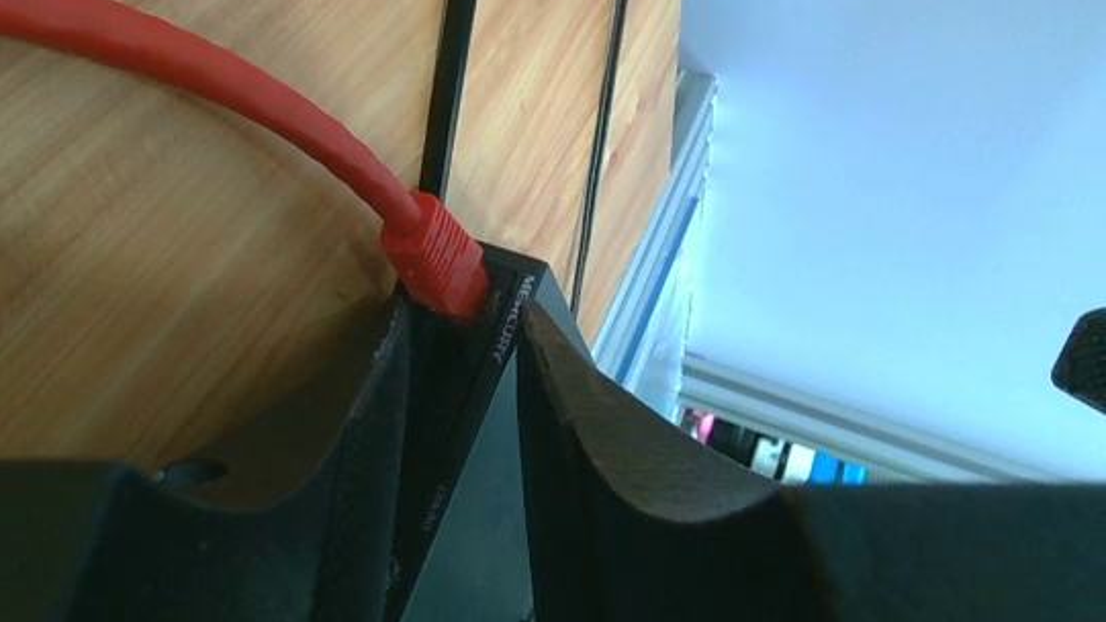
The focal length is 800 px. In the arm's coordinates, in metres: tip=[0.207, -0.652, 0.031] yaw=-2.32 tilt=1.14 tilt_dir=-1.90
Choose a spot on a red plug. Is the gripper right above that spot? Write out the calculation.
Red plug: at (436, 254)
Spot straight below the gripper: (459, 311)
Error right in the image ≈ -0.009 m
Error up in the image ≈ 0.017 m
Image right, in the arm's axes = (cos(yaw), sin(yaw)) = (cos(-2.32), sin(-2.32)) = (-0.681, -0.732)
Image up, in the arm's axes = (-sin(yaw), cos(yaw)) = (0.732, -0.681)
Move = error right * image right + error up * image up = -0.009 * (-0.681, -0.732) + 0.017 * (0.732, -0.681) = (0.019, -0.005) m
New position = tip + move = (0.207, -0.652) + (0.019, -0.005) = (0.226, -0.657) m
Distance to move = sqrt(0.019^2 + (-0.005)^2) = 0.01965 m
Lined up (within 0.02 m)? 0.01965 < 0.02, so yes
